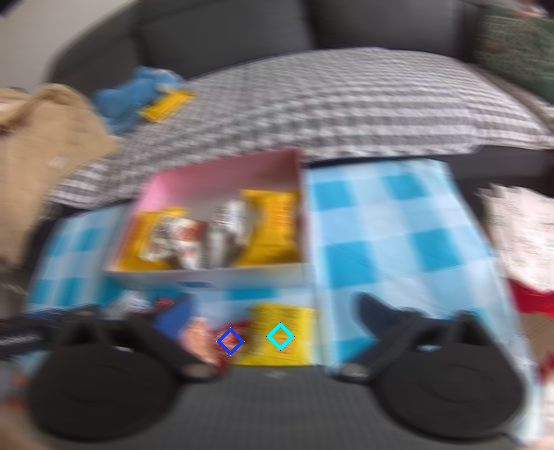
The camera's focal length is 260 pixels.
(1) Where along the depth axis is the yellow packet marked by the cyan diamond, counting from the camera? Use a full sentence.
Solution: The range from the camera to the yellow packet marked by the cyan diamond is 20.5 centimeters.
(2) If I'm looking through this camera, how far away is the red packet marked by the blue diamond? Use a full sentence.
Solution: Relative to the camera, the red packet marked by the blue diamond sits at a depth of 21.9 centimeters.
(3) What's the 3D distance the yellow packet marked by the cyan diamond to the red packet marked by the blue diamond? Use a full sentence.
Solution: Measured in 3D, the distance from the yellow packet marked by the cyan diamond to the red packet marked by the blue diamond is 4.9 centimeters.
